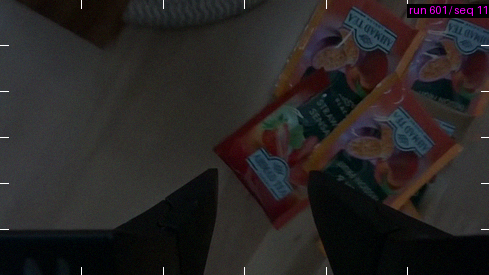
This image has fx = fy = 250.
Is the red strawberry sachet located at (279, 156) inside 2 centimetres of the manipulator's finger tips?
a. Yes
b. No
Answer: b.
